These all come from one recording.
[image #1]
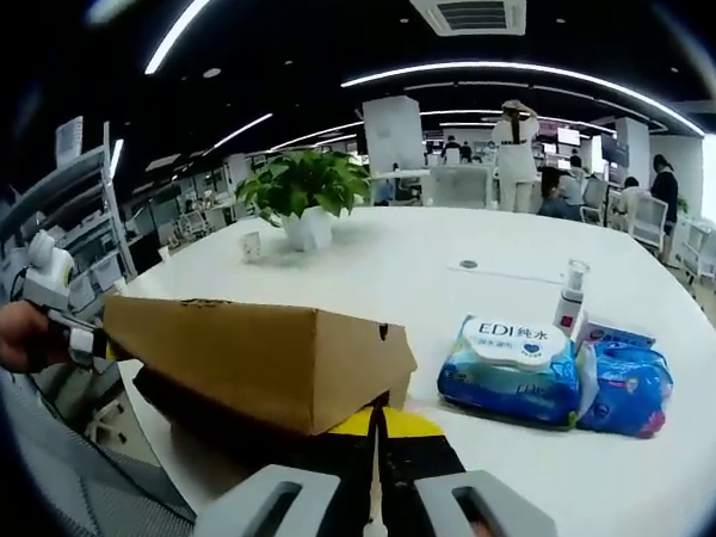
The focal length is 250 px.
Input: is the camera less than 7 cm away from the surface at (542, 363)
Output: no
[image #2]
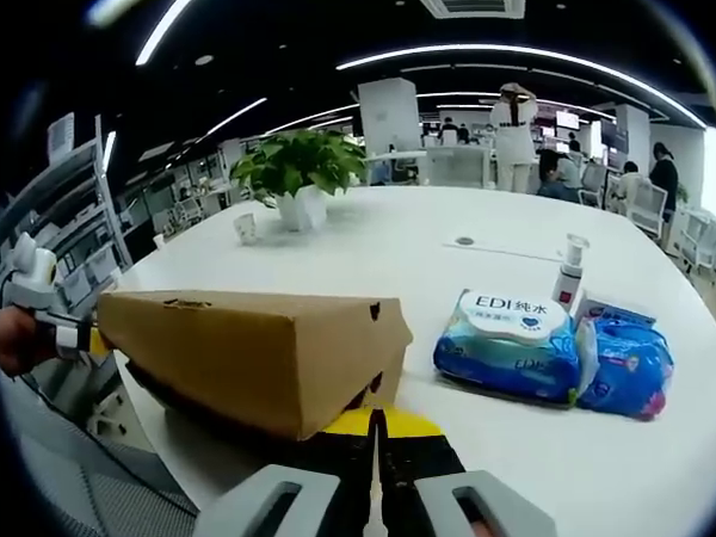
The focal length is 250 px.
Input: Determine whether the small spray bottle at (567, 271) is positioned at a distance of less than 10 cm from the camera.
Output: no
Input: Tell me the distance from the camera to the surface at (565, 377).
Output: Approximately 14.8 cm.
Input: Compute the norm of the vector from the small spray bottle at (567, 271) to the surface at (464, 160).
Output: Approximately 168.5 cm.
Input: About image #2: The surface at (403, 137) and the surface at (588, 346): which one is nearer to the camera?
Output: I'd say the surface at (588, 346).
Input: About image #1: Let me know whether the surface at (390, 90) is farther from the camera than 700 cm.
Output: no
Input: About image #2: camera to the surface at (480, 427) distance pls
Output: About 16.9 cm from the camera.
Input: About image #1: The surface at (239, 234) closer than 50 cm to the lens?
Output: no
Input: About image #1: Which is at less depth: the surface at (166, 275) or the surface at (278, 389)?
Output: The surface at (278, 389) is the nearer one.
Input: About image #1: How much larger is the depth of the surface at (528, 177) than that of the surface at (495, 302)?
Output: 172.5 cm.
